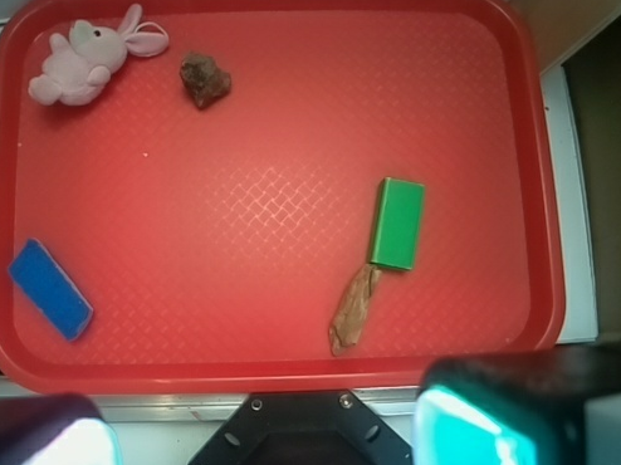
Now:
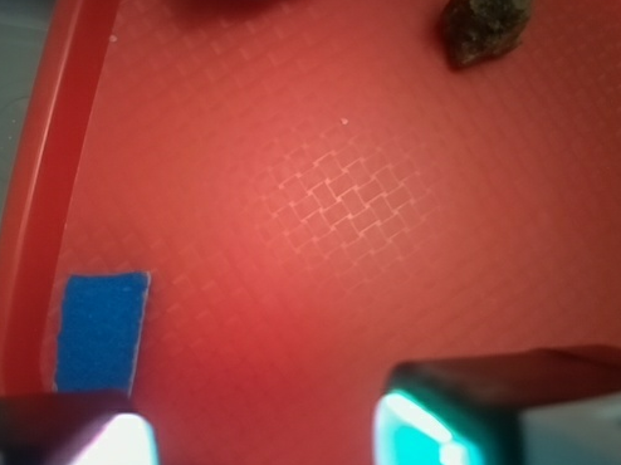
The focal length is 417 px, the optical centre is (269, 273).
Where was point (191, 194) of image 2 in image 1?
[75, 213]
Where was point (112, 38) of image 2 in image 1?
[19, 144]
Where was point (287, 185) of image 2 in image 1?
[123, 196]
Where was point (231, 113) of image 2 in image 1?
[87, 167]
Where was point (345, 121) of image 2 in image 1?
[145, 154]
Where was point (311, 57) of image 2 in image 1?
[121, 126]
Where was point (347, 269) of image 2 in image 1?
[166, 232]
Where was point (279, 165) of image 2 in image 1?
[117, 186]
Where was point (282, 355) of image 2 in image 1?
[141, 286]
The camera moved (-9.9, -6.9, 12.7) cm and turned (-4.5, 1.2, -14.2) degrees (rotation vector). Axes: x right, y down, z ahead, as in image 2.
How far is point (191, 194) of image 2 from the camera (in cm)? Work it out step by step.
Match in image 1: (75, 213)
Lens distortion: small
Without the rotation = (75, 213) rotated by (4.5, -1.2, 14.2) degrees = (86, 130)
Parallax in x = 86 - 191 = -105 px
Pixels from centre = 86 - 269 = -183 px
Depth = (focal length * move right - pixels from centre * move ahead) / parallax = (417 * (-9.9) - (-183) * 12.7) / (-105) = (-4128.3 - (-2324.1)) / (-105) = -1804.2 / (-105) = 17.2 cm
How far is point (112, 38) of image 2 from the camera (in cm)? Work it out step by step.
Match in image 1: (19, 144)
Lens distortion: too large to triangulate
Depth ~ 16.1 cm
